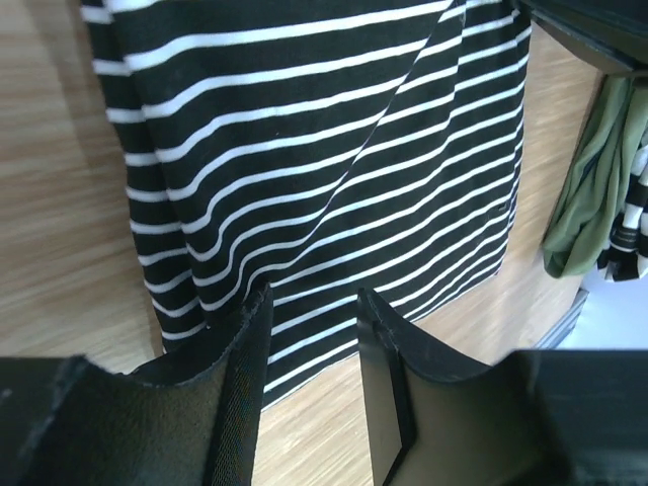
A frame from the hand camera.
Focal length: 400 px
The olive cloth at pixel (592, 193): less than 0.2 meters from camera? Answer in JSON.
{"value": false}

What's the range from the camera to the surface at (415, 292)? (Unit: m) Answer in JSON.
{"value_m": 0.208}

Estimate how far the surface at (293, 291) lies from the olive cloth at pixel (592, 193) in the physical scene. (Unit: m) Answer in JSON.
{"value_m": 0.311}

